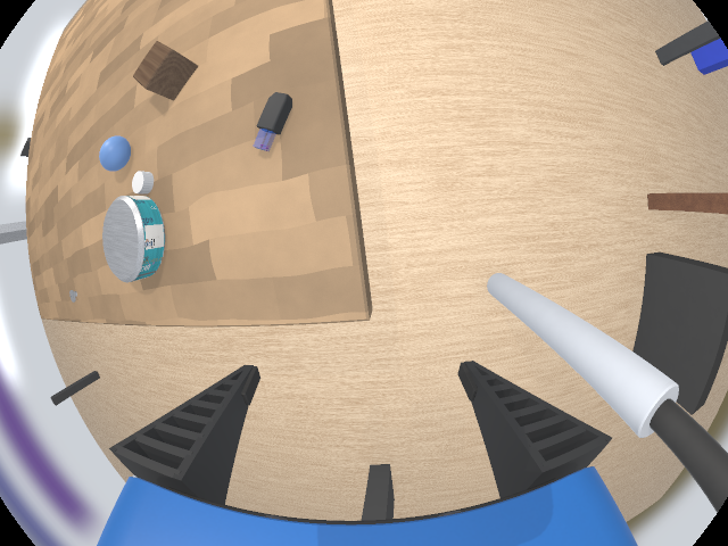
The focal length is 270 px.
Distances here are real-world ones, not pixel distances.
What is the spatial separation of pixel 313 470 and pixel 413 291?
3.860 feet

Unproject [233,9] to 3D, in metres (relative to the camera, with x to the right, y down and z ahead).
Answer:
(-0.134, -0.271, 0.152)

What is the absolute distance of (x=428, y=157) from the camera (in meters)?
0.836

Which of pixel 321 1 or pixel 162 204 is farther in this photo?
pixel 162 204

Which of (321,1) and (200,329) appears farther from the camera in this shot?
(200,329)

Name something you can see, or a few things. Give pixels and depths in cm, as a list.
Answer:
- cap (142, 182): 18.4 cm
- can (133, 238): 17.2 cm
- ball (115, 154): 16.7 cm
- plug (272, 120): 16.0 cm
- cube (164, 71): 14.0 cm

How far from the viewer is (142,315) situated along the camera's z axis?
0.756ft

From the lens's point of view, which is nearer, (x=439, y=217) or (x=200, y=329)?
(x=439, y=217)

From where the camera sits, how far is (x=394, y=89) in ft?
2.618

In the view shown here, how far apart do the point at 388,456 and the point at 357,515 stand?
0.763 meters

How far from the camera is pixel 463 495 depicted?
112.9 cm

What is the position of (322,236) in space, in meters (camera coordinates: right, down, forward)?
(-0.030, -0.026, 0.187)

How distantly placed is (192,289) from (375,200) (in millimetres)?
753

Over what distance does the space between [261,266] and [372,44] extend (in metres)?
1.052

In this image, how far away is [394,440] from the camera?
108.0 centimetres

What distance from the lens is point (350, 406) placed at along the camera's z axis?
1064 mm

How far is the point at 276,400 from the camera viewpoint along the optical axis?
1113mm

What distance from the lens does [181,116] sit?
7.13 inches
